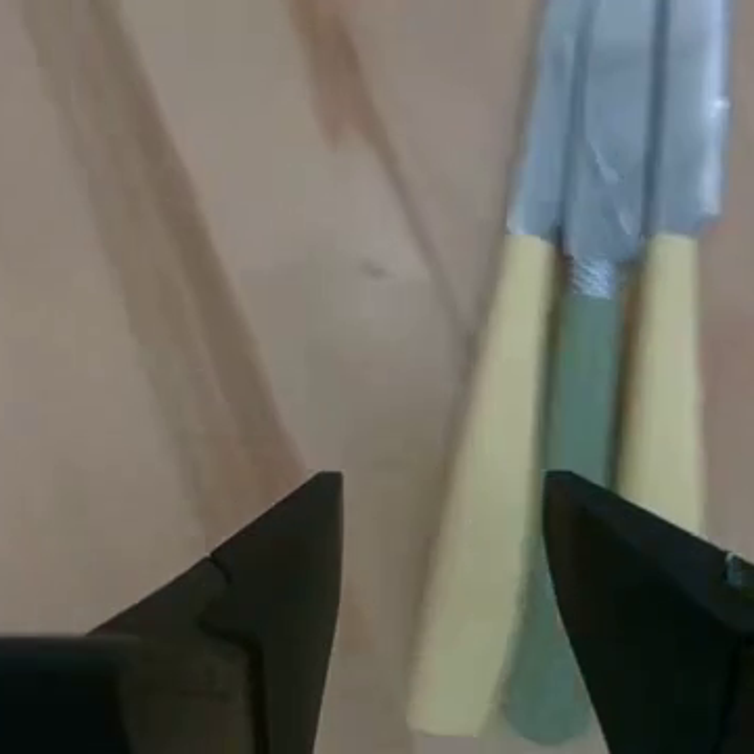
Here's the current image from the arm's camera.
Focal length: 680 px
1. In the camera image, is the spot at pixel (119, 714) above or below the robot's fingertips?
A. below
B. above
A
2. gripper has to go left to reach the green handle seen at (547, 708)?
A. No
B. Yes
A
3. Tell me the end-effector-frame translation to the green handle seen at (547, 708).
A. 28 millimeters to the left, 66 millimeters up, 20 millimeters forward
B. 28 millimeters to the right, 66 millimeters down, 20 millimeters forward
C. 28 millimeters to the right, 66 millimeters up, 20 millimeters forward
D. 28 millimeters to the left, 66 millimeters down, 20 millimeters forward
B
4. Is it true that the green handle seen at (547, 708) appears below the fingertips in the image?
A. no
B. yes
B
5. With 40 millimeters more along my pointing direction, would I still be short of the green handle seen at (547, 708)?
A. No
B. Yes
A
